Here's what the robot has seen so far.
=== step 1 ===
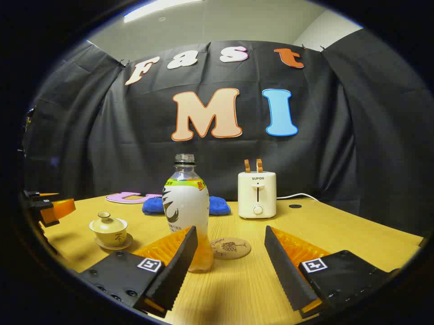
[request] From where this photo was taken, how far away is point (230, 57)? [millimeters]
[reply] 752 mm
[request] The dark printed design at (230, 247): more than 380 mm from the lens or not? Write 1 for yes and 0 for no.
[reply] 0
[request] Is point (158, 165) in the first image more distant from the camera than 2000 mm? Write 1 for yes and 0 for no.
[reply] 0
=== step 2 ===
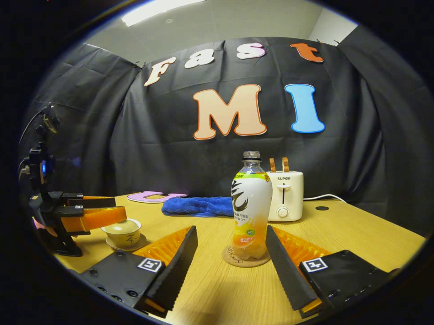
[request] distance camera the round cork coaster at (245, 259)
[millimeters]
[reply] 209 mm
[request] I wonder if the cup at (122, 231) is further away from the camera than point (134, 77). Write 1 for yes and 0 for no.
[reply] 0
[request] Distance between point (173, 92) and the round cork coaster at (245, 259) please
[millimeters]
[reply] 1064 mm
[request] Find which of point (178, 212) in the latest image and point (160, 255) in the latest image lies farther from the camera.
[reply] point (178, 212) in the latest image
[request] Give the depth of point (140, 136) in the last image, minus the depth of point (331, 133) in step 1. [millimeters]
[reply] 364 mm
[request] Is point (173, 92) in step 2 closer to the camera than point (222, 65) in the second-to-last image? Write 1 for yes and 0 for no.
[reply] 0
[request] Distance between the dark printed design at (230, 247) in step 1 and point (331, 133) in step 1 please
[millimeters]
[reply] 815 mm
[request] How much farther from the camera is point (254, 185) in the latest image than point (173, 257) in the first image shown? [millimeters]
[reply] 119 mm
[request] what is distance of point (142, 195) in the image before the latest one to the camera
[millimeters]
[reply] 869 mm
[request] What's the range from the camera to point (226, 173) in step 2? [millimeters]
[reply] 773 mm
